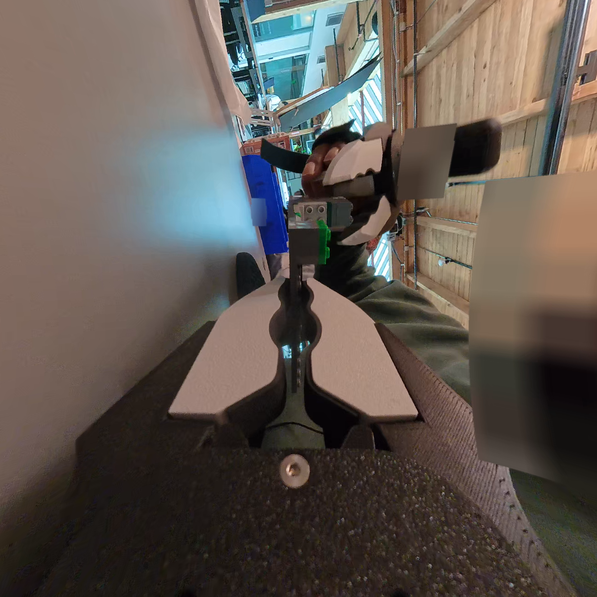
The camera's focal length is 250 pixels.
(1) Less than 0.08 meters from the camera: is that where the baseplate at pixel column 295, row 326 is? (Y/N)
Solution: N
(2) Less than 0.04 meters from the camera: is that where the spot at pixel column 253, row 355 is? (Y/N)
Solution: N
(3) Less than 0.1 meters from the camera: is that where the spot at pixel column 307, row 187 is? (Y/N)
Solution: N
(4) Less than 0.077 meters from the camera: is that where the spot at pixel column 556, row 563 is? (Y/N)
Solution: N
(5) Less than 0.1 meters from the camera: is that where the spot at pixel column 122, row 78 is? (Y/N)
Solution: N
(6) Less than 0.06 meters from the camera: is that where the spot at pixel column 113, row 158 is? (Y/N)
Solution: N
